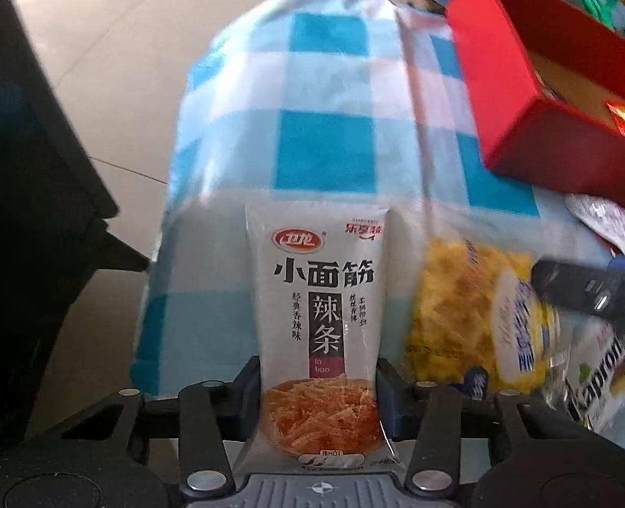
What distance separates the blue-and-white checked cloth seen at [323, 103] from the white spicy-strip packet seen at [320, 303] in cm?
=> Roughly 13.9 cm.
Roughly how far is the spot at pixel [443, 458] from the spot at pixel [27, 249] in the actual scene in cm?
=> Roughly 29.0 cm.
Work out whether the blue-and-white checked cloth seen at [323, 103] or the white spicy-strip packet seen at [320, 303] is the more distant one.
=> The blue-and-white checked cloth.
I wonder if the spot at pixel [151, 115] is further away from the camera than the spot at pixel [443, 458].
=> Yes.
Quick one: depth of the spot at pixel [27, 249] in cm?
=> Roughly 22.4 cm.
